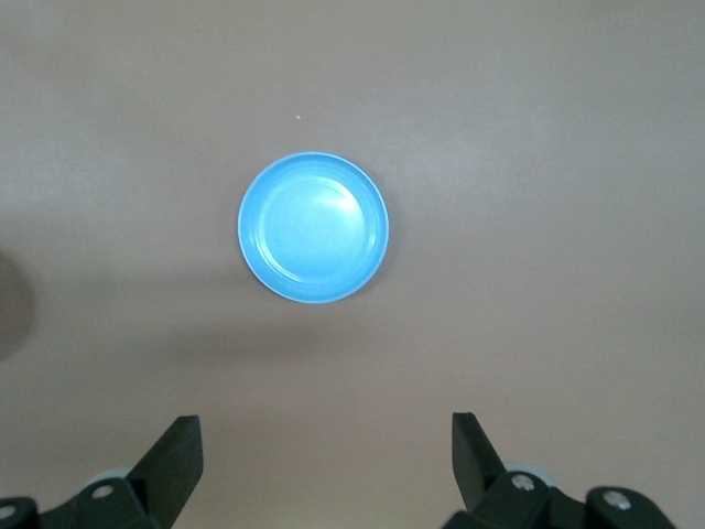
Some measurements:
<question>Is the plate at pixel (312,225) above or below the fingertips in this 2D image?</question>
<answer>The plate at pixel (312,225) appears above the fingertips in the 2D image.</answer>
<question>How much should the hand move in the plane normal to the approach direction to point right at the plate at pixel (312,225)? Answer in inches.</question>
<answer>It's 1.7 inches left and 2.6 inches up in the gripper's frame.</answer>
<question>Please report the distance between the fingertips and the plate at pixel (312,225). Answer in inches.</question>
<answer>Around 16.9 inches to the plate at pixel (312,225).</answer>
